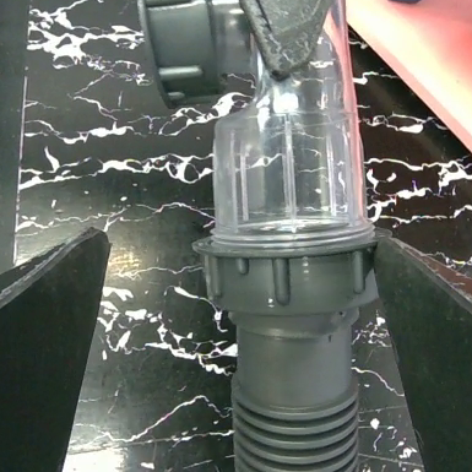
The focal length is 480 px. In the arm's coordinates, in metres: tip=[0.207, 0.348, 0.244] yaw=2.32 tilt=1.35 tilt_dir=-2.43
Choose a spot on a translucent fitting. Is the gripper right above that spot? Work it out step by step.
Translucent fitting: pixel (288, 156)
Where the gripper would land: (234, 245)
Error right in the picture ≈ 0.013 m
Error up in the picture ≈ 0.023 m
Picture right, in the arm's axes = (cos(yaw), sin(yaw)) = (cos(2.32), sin(2.32)) = (-0.681, 0.732)
Picture up, in the arm's axes = (-sin(yaw), cos(yaw)) = (-0.732, -0.681)
Move = error right × picture right + error up × picture up = 0.013 × (-0.681, 0.732) + 0.023 × (-0.732, -0.681) = (-0.026, -0.006) m
Goal = tip + move = (0.207, 0.348) + (-0.026, -0.006) = (0.181, 0.342) m
Length of the move = √((-0.026)² + (-0.006)²) = 0.027 m
Lined up (within 0.02 m)? 0.027 ≥ 0.02, so no
